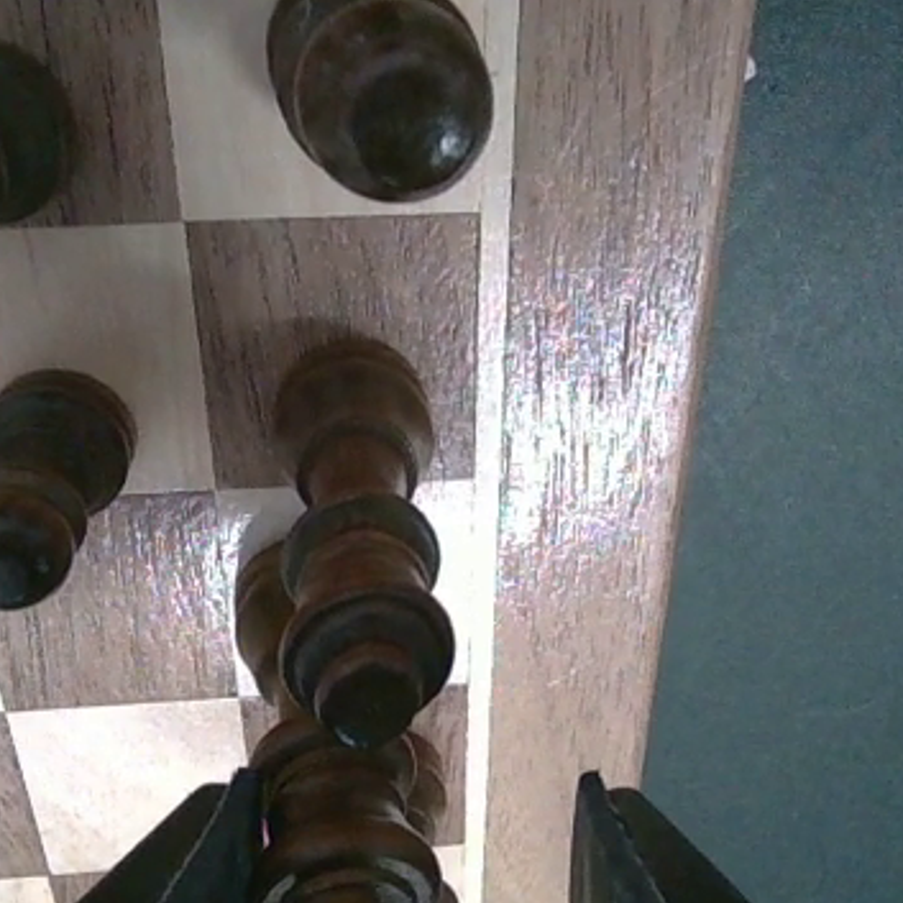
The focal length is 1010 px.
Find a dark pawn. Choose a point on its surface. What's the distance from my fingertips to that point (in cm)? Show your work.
Where the fingertips would meet: pixel (423, 838), depth ≈ 9.6 cm
Dark pawn: pixel (379, 80), depth ≈ 5.6 cm
Ahead = object depth - fingertip depth = 5.6 - 9.6 = -4.0 cm
Right of the fingertips ≈ -0.3 cm
Down from the fingertips ≈ -5.6 cm
Straight-line distance = √(ahead² + right² + down²) = √((-4.0)² + (-0.3)² + (-5.6)²) = 6.9 cm
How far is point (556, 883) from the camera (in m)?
0.154
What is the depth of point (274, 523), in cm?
11.7
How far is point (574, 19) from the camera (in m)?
0.093
